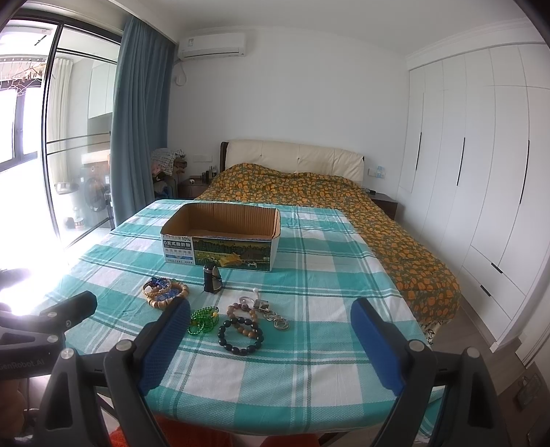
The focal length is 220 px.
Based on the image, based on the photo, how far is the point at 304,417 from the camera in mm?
207

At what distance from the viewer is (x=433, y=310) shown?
898 millimetres

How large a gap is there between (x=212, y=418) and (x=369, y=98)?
315.9 centimetres

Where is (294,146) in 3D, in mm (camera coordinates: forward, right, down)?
(2510, 232, -907)

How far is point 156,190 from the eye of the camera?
86.64 inches

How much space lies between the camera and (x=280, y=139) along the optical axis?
8.558ft

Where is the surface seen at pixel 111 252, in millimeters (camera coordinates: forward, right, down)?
(524, -476, 78)

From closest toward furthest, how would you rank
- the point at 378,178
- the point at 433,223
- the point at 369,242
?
the point at 369,242
the point at 433,223
the point at 378,178

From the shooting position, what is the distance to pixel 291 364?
0.290 meters

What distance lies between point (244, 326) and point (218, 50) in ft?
9.495

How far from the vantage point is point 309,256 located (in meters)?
0.604

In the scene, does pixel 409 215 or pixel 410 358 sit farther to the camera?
pixel 409 215

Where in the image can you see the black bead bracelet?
(240, 335)

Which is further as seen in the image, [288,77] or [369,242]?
[288,77]

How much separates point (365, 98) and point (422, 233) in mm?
1802

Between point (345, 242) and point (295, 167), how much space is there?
6.457ft

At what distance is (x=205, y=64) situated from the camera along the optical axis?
2239mm

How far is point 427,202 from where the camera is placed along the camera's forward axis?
2112 mm
